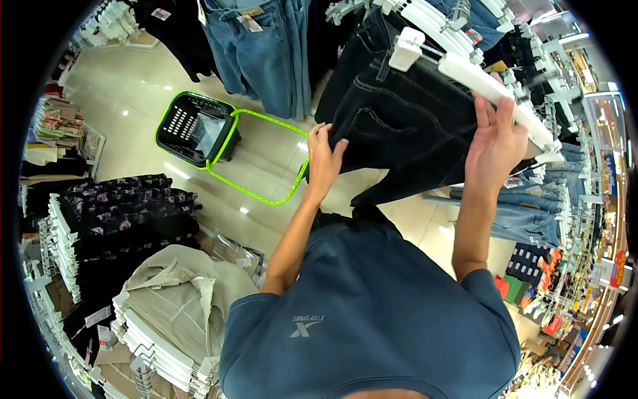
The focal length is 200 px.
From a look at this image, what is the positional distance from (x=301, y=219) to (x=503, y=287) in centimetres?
285.8

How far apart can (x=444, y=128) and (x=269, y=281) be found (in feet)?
1.373

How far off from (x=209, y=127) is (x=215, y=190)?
47.1cm

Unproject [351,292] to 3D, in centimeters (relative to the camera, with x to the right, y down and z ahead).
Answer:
(3.1, 10.8, 26.9)

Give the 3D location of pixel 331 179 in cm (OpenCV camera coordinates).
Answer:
(0.3, -7.1, 40.8)

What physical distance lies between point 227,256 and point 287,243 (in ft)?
3.494

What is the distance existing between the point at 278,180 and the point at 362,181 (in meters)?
0.581

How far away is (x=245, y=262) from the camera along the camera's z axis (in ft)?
4.360

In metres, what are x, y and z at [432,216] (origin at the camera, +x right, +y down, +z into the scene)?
(0.938, 0.023, 1.691)

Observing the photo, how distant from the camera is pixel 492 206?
204mm

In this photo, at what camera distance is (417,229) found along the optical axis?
1750 millimetres

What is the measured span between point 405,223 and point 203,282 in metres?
1.563

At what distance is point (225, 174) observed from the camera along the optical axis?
1.279 meters

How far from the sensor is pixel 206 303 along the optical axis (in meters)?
0.425

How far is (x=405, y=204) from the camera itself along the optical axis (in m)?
1.512

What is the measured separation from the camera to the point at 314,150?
1.349ft

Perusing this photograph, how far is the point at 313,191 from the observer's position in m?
0.407

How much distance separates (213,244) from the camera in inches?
50.76
